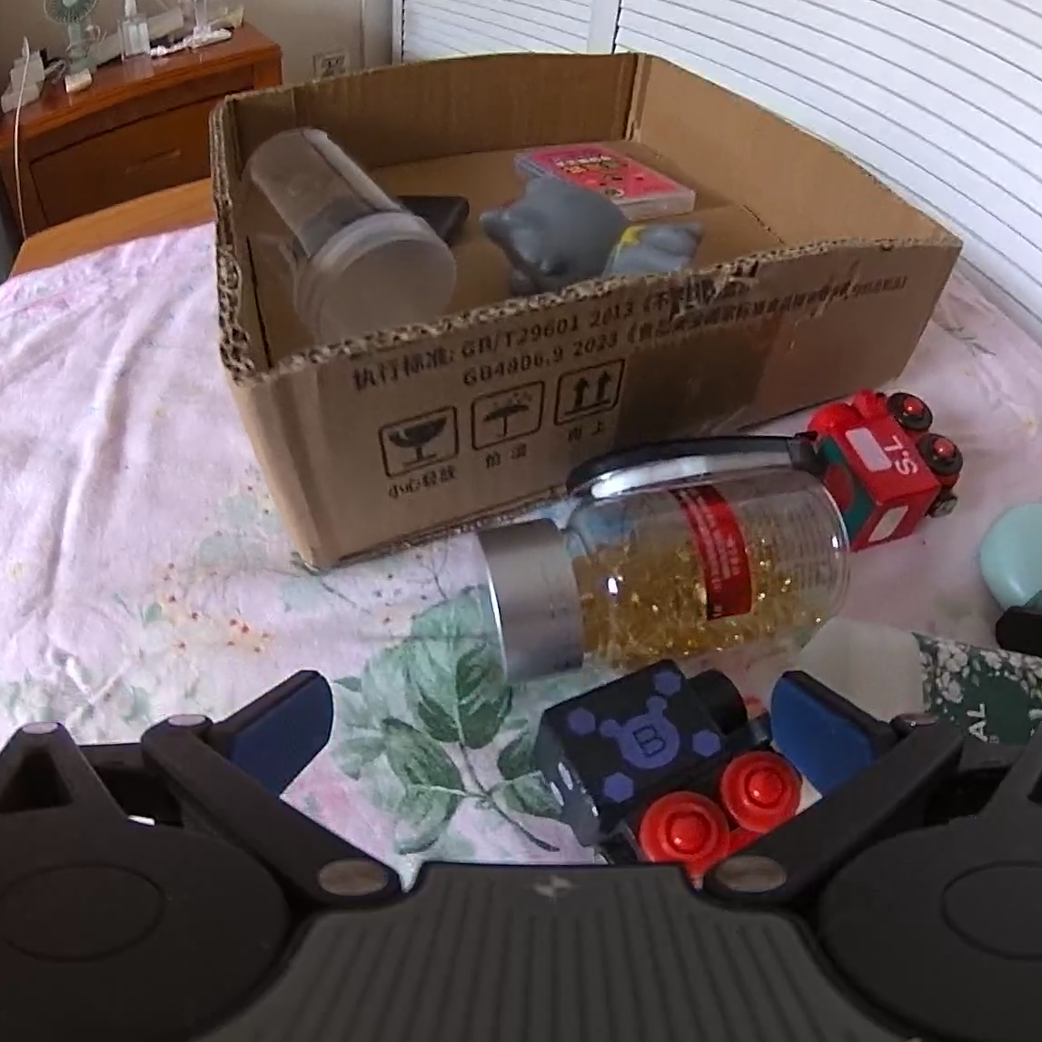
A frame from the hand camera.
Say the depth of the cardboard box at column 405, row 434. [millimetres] 162 mm
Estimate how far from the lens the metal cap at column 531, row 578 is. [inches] 5.9 in
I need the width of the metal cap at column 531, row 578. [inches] 0.8 in
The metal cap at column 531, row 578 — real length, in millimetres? 36 mm
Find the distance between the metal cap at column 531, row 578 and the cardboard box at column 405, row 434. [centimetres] 4.7 cm
